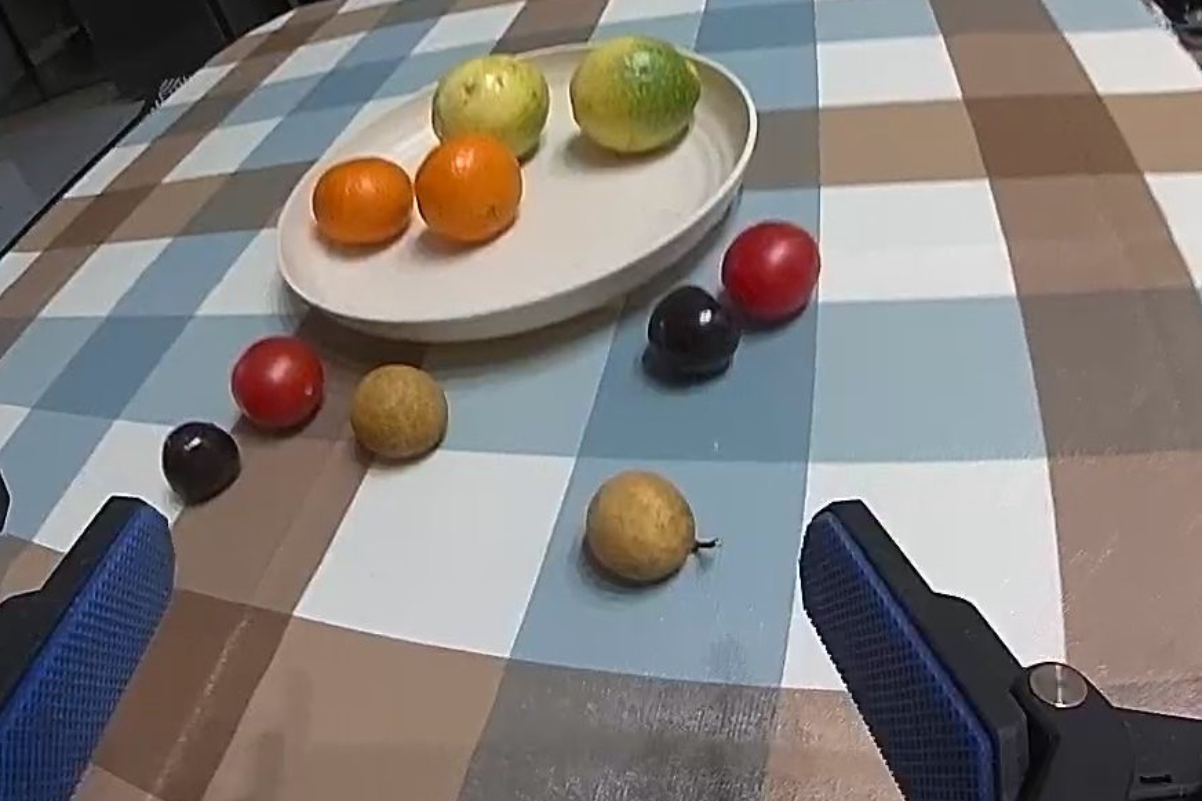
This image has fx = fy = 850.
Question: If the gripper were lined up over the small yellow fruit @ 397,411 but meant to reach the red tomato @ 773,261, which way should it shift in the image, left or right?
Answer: right

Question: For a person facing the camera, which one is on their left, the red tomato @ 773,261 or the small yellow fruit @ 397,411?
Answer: the red tomato

